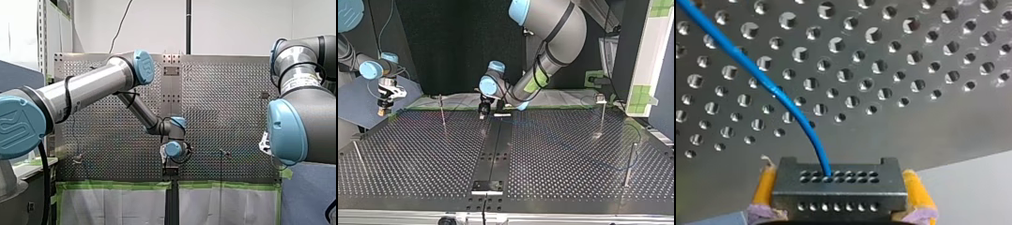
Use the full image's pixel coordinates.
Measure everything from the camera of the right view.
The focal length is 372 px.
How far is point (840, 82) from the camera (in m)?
0.215
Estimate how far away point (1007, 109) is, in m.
0.241
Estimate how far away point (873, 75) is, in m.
0.214
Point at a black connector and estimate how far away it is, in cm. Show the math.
Pixel: (837, 197)
Opposite edges: (773, 189), (905, 189)
Apparent span = 905 − 773 = 132 px
Actual span ≈ 4.0 cm
Depth = focal length × actual span / apparent span = 372 × 4.0 / 132 = 11.3 cm
